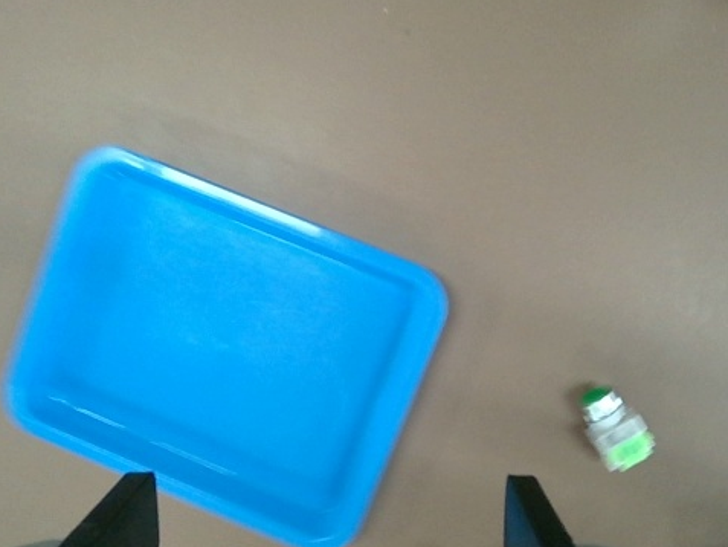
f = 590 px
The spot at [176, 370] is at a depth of 53.3 cm.
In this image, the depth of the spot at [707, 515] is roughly 50.3 cm.
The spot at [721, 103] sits 48.0 cm from the camera.
